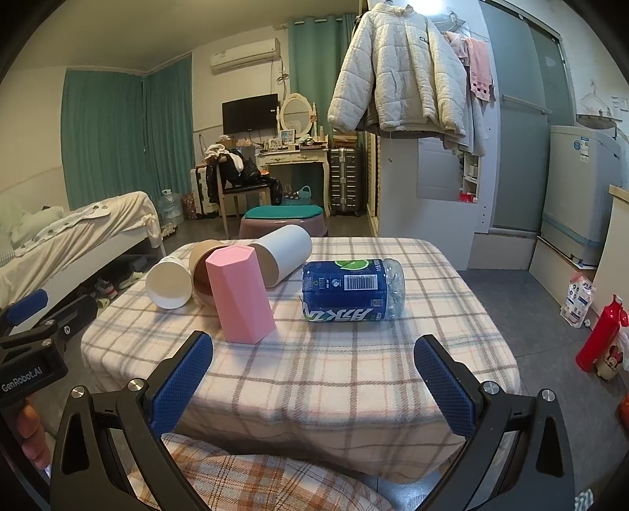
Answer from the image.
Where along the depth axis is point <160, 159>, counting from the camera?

Point <160, 159> sits about 291.8 centimeters away.

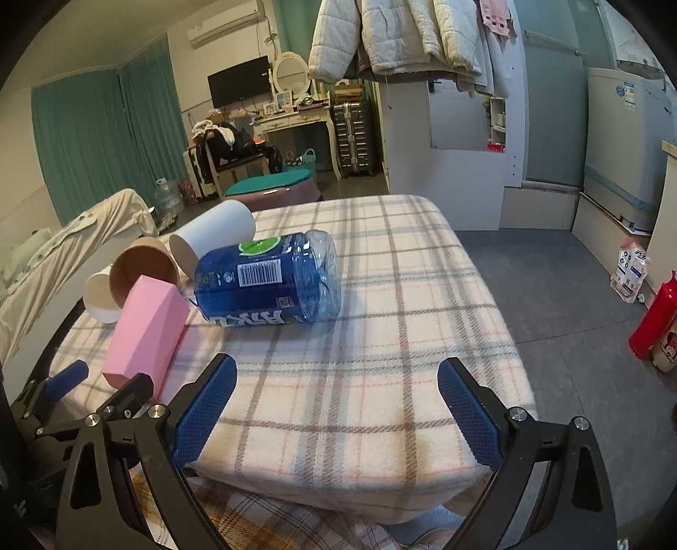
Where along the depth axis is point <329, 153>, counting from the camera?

Point <329, 153> sits about 226.5 centimeters away.

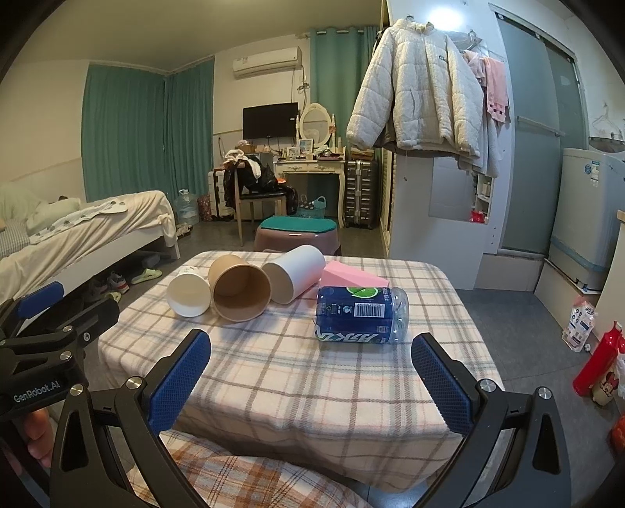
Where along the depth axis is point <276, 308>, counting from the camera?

Point <276, 308> sits about 37.2 centimeters away.

